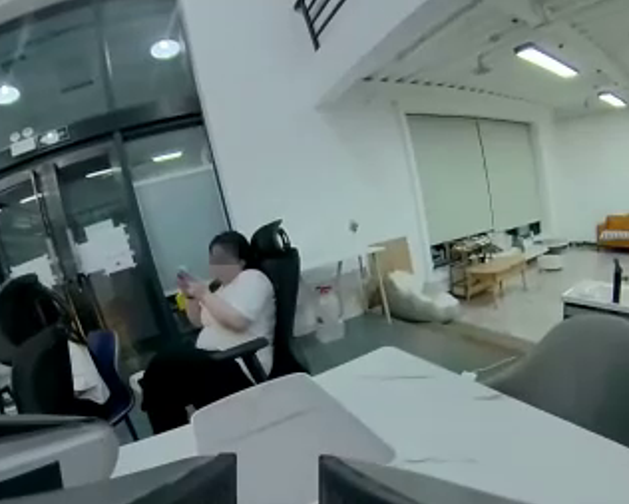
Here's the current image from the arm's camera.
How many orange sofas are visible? One
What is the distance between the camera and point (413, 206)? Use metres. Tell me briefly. Its depth is about 3.7m.
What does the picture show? A person in a white top sits in a black office chair holding a phone, in a white-walled room with glass doors, a white table in front and a lounge area in the background.
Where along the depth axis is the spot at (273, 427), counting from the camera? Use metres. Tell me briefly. Depth: 0.3m.
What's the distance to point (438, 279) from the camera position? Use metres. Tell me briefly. I'd estimate 3.8m.
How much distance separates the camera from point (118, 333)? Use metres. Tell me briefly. That's 2.6m.
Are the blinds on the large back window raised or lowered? Mostly lowered
